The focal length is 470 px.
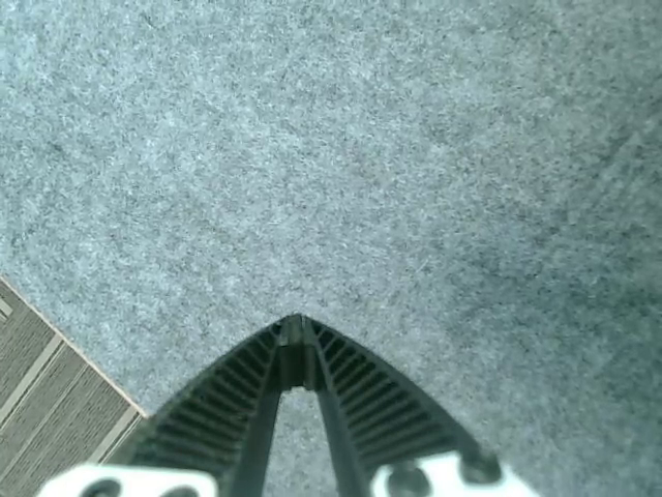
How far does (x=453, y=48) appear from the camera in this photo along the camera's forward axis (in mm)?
207

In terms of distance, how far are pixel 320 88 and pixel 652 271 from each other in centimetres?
16.5

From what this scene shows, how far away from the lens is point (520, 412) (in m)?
0.205

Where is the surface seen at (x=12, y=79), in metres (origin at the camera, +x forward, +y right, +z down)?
(0.250, -0.170, -0.091)

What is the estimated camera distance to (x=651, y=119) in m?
0.193

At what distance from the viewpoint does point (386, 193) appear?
8.47 inches

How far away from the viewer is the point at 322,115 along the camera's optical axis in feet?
0.721

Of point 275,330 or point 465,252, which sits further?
point 465,252

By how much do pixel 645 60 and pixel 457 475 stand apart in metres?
0.199

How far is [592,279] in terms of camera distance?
0.656ft

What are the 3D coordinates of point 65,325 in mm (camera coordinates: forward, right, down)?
(250, -140, 41)

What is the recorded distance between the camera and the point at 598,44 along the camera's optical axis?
195 millimetres

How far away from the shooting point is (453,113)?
20.8cm

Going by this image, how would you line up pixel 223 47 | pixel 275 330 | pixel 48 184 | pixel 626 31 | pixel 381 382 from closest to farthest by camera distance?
pixel 381 382
pixel 275 330
pixel 626 31
pixel 223 47
pixel 48 184

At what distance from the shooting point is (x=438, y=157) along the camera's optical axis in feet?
0.690

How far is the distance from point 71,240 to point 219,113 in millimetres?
104

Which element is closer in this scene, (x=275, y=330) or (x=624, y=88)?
(x=275, y=330)

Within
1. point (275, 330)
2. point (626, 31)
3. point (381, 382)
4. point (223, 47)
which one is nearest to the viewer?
point (381, 382)

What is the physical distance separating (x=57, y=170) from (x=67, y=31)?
0.072m

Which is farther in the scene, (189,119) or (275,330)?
(189,119)

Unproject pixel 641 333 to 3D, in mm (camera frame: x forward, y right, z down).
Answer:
(197, 132, 36)

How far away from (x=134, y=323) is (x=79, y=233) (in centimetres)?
5.6
